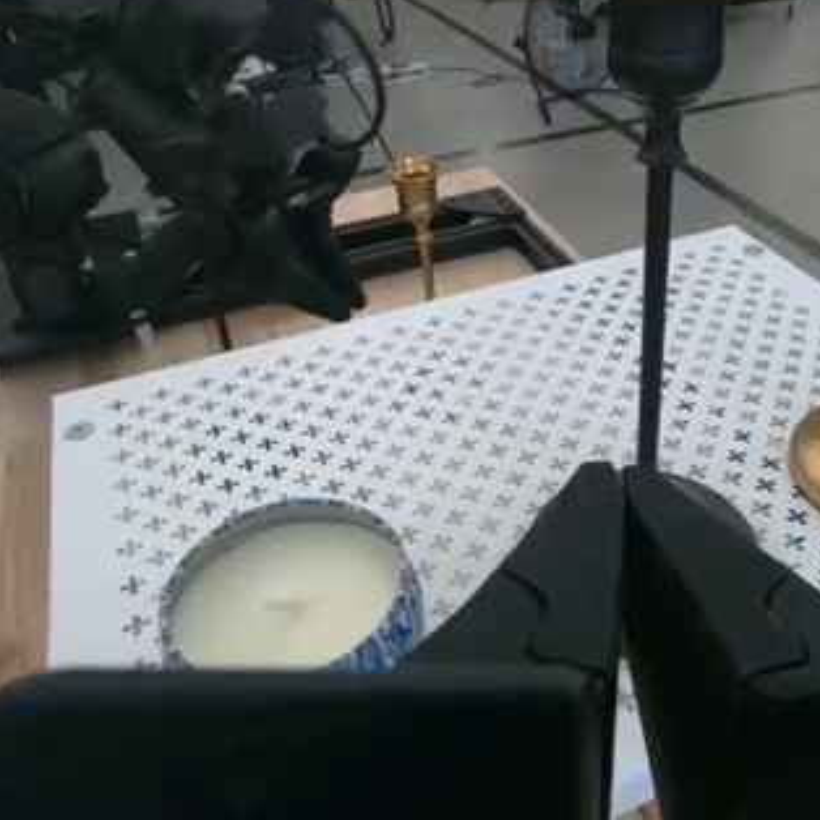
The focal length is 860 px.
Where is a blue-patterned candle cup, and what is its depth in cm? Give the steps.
Location: (291, 596)
Opposite edges: (165, 584), (419, 584)
Size in pixels = 419 - 165 = 254 px
Real size: about 6.0 cm
Distance from the camera = focal length * real size / size in pixels = 860 * 6.0 / 254 = 20.3 cm
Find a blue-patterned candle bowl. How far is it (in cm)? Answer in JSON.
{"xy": [390, 635], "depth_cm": 19.3}
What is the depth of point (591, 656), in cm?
6.1
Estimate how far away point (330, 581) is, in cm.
20.6
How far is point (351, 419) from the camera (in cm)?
31.2
